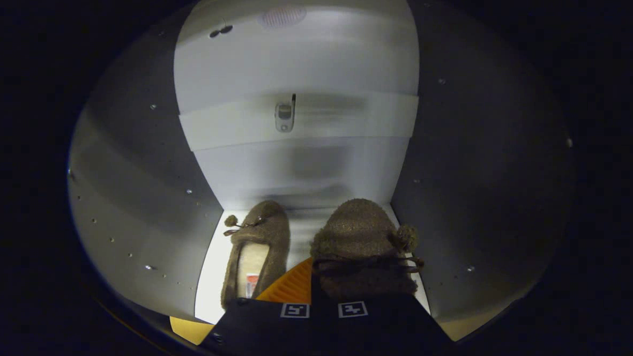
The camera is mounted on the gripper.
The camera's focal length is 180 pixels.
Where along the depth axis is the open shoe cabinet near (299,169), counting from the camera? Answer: About 263 millimeters.
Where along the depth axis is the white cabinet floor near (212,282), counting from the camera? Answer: About 182 millimeters.
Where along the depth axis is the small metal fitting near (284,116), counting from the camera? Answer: About 203 millimeters.
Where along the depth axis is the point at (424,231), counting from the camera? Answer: About 191 millimeters.
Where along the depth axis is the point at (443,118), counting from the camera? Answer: About 138 millimeters.
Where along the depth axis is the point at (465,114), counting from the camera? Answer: About 103 millimeters.
